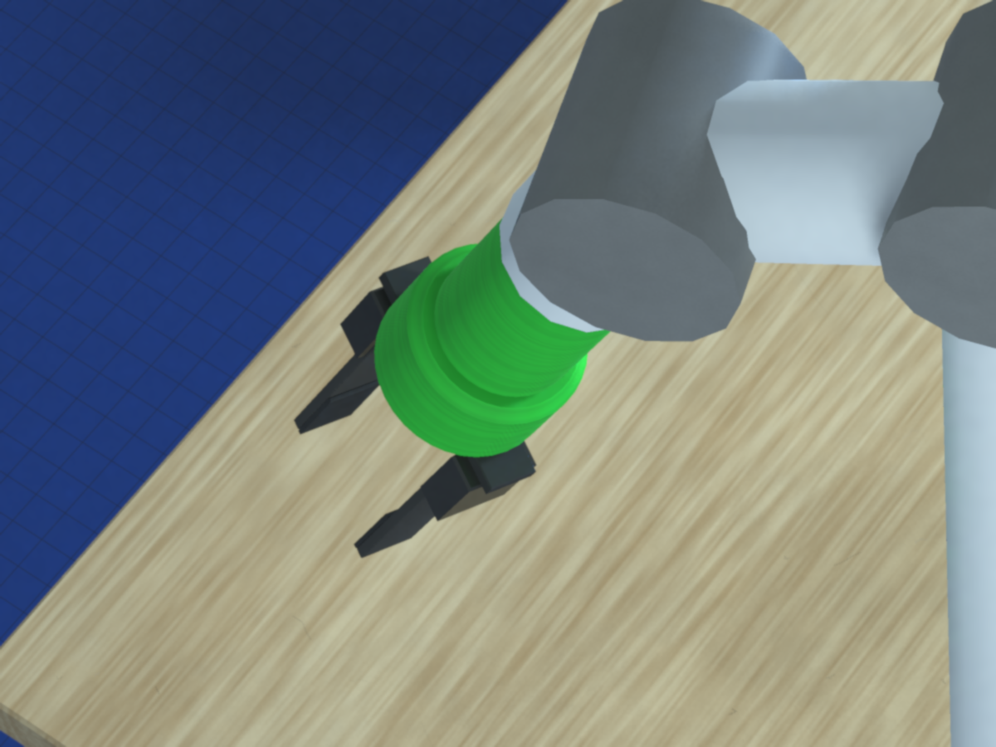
The Euclidean distance from the surface at (346, 373) to the surface at (433, 218) measures 0.54 meters.
From the lens, the surface at (331, 615) is about 1.99 meters away.
Taking the surface at (754, 204) as the reference, the surface at (433, 218) is farther away by 0.79 meters.
Looking through the camera, the surface at (805, 436) is about 2.04 meters away.
The estimated depth of the surface at (756, 204) from the camera is 1.32 meters.
The camera sees the surface at (346, 373) at a depth of 1.57 meters.
